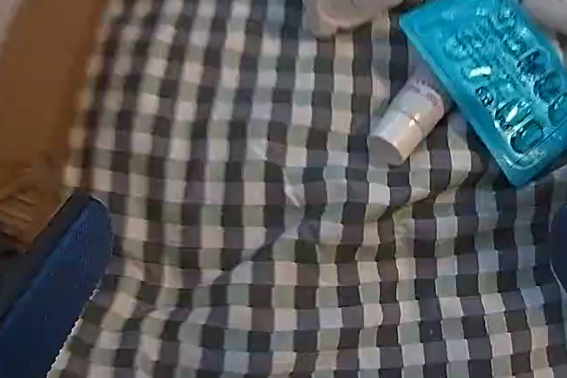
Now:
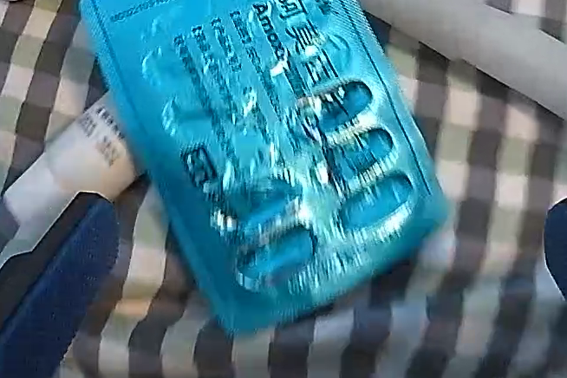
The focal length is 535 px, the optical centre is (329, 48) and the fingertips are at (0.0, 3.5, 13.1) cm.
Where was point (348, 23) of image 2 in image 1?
[528, 24]
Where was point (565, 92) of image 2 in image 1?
out of view
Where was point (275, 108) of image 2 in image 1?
[509, 66]
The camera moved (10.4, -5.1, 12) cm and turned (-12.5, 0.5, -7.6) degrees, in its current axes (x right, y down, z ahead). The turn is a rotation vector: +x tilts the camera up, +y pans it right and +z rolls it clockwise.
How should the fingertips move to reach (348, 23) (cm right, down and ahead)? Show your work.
In image 1: (528, 24)
Lens distortion: too large to triangulate
Depth ≈ 13.6 cm
Right of the camera = (x - centre x) × depth / focal length = (348 - 329) × 13.6 / 535 = 0.5 cm
Down from the camera = (y - centre y) × depth / focal length = (23 - 48) × 13.6 / 535 = -0.6 cm
From the fingertips = (right, down, depth) - fingertips = (0.5, -0.6, 13.6) - (0.0, 3.5, 13.1) = (0.5, -4.1, 0.5) cm
Is that point where the fingertips would close? no
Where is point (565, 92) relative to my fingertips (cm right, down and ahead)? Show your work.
In image 1: out of view, so can't triangulate
Depth ≈ 15.4 cm
Right of the camera ≈ 7.3 cm
Down from the camera ≈ 1.4 cm
From the fingertips = (right, down, depth) - fingertips = (7.3, 1.4, 15.4) - (0.0, 3.5, 13.1) = (7.3, -2.1, 2.3) cm
Is that point where the fingertips would close? no
